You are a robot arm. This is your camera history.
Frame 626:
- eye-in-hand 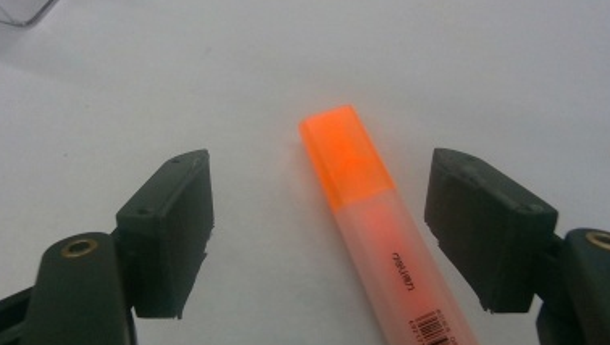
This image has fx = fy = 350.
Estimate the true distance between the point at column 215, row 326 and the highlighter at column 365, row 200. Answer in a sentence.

It's about 0.068 m.

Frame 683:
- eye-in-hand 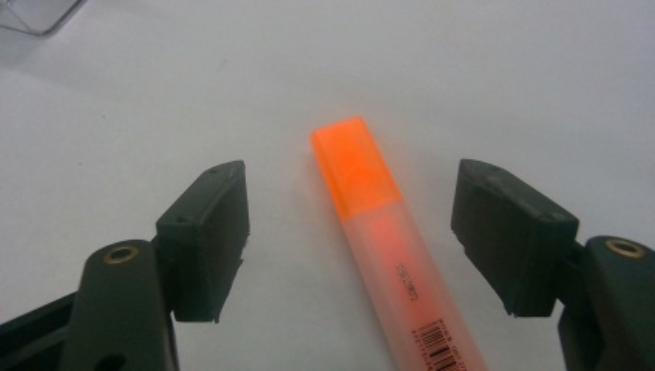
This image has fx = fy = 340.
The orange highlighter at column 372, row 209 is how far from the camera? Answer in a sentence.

Its depth is about 0.120 m.

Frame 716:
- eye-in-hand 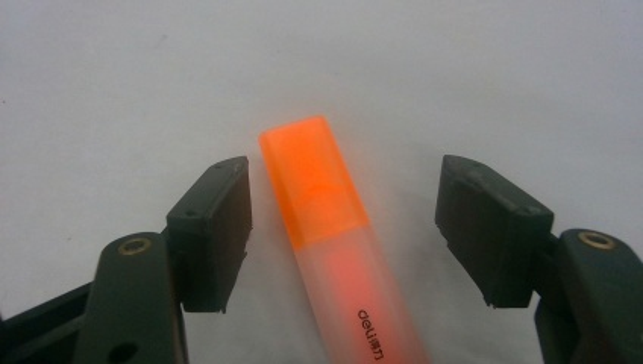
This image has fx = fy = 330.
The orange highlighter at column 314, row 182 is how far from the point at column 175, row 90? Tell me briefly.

approx 0.074 m

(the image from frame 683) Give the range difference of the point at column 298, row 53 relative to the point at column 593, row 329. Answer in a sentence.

The point at column 298, row 53 is 0.115 m farther back.

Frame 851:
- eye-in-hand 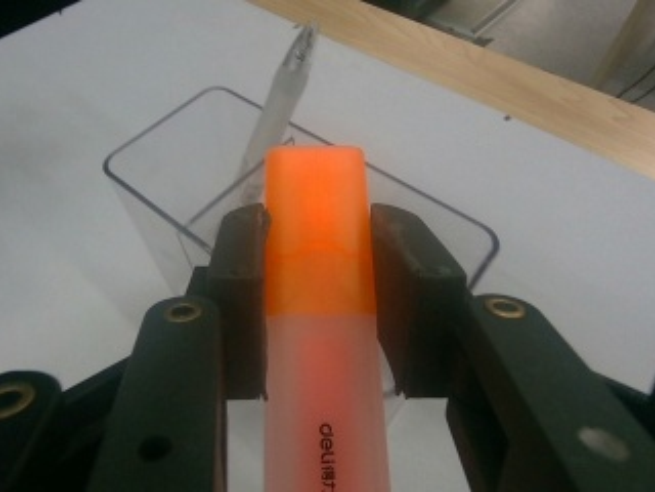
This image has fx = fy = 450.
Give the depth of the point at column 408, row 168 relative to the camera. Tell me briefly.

Estimated at 0.299 m.

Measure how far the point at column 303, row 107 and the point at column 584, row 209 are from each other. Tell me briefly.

About 0.198 m.

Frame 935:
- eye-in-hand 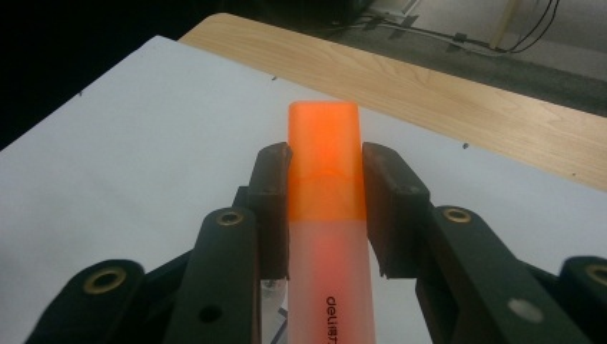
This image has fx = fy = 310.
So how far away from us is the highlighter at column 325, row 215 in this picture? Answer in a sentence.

That's 0.083 m.

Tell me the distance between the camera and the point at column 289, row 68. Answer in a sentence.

That's 0.375 m.

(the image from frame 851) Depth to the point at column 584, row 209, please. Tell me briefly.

Estimated at 0.283 m.

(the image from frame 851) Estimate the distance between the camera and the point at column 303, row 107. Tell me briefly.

Close to 0.334 m.

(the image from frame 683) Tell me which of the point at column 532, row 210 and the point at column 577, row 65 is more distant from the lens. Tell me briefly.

Farther: the point at column 577, row 65

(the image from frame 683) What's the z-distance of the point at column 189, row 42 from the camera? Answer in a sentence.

The point at column 189, row 42 sits about 0.181 m away.

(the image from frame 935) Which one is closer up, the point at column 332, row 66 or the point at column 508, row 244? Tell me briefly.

Looks like the point at column 508, row 244.

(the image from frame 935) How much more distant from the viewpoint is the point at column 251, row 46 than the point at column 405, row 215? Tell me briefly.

Roughly 0.335 m farther from the camera.

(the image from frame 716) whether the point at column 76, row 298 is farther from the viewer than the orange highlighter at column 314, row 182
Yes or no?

no

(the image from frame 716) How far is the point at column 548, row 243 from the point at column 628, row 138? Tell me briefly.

About 0.102 m apart.

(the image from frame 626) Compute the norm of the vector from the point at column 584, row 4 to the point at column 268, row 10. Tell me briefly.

About 0.166 m apart.

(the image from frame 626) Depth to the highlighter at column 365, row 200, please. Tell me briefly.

Somewhere near 0.124 m.

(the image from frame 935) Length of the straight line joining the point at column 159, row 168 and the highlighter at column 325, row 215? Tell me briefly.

~0.248 m

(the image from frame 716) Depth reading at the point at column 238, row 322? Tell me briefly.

Estimated at 0.100 m.

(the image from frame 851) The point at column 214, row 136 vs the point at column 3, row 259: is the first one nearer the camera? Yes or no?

yes

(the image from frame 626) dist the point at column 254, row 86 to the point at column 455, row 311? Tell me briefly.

Roughly 0.124 m in a straight line.

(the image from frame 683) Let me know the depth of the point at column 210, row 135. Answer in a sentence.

It's about 0.154 m away.

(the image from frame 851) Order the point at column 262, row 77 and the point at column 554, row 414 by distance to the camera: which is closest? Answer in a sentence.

The point at column 554, row 414 sits closer.

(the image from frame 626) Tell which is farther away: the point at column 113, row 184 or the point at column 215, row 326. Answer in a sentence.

The point at column 113, row 184 sits farther back.

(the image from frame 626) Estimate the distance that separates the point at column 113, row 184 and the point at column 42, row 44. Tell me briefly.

Estimated: 0.102 m.

